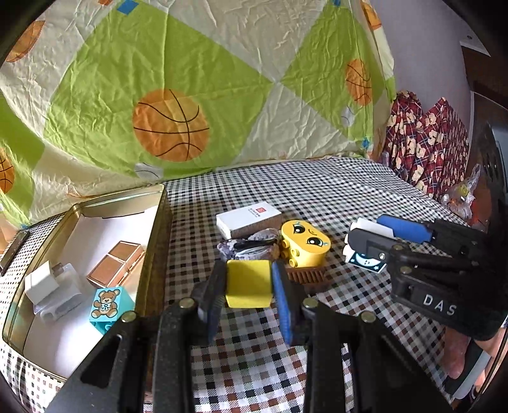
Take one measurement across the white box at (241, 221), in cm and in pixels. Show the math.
Physical size ≈ 8.5 cm
Endpoints: (217, 227), (281, 212)
Size in pixels = sqrt((281 - 217)^2 + (227 - 212)^2) = 66 px
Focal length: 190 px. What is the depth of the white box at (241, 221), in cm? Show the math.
Distance from the camera = focal length * physical size / size in pixels = 190 * 8.5 / 66 = 24.5 cm
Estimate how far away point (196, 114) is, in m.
0.337
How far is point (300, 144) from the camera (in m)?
0.463
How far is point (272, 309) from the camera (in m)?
0.162
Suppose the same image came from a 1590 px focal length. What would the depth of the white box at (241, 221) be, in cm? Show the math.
Distance from the camera = focal length * physical size / size in pixels = 1590 * 8.5 / 66 = 204.8 cm
